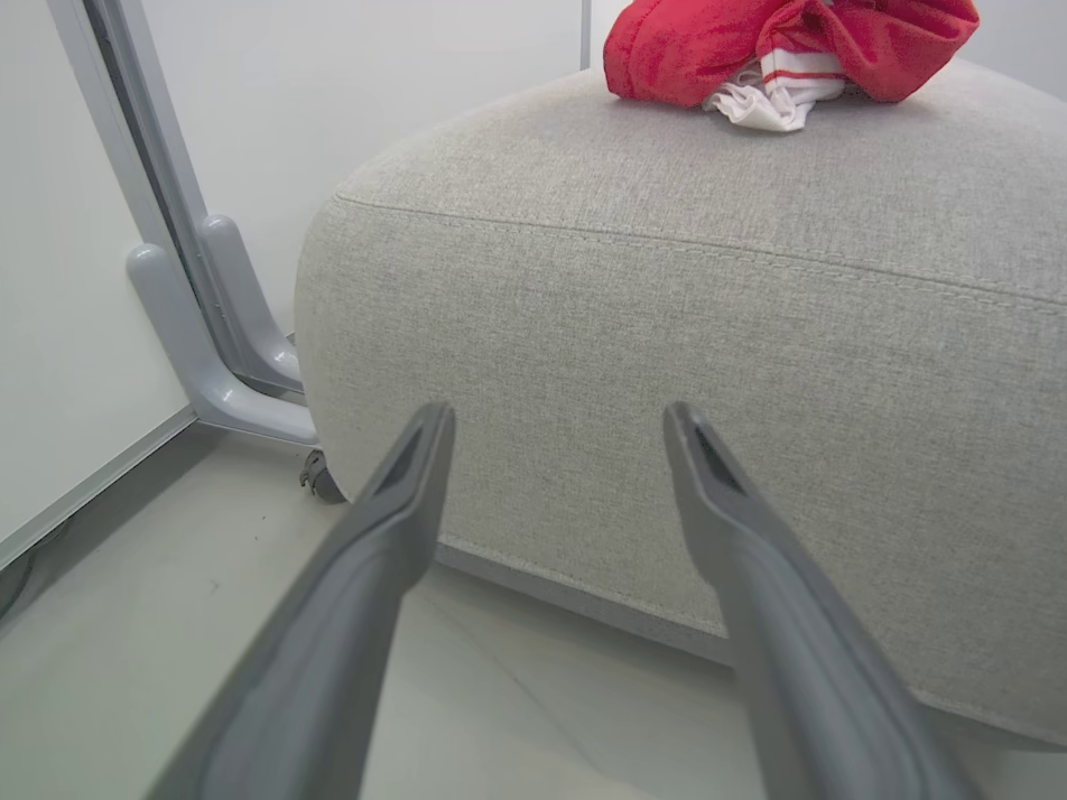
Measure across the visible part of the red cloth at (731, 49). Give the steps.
True size ≈ 18.6 cm
Edge pixels: (604, 49), (956, 49)
Apparent size = 956 - 604 = 352 px
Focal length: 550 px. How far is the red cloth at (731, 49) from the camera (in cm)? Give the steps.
Depth = focal length · true size / apparent size = 550 · 18.6 / 352 = 29.1 cm
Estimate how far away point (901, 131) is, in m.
0.278
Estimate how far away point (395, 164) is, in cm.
31.6
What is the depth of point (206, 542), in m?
0.509
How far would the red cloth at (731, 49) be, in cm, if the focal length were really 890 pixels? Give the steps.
Depth = focal length · true size / apparent size = 890 · 18.6 / 352 = 47.0 cm
